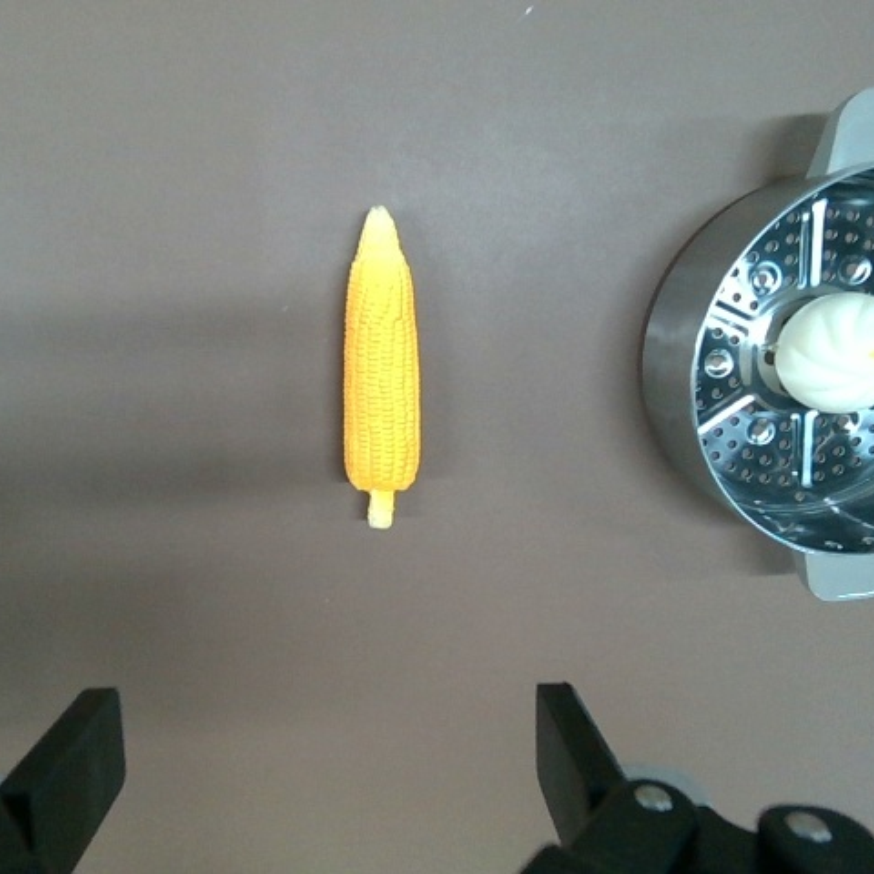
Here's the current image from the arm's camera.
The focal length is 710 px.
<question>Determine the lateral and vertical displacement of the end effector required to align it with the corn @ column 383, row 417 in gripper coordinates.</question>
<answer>17 mm to the right; 41 mm up</answer>
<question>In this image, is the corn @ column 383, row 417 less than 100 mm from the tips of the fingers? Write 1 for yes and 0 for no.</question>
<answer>0</answer>
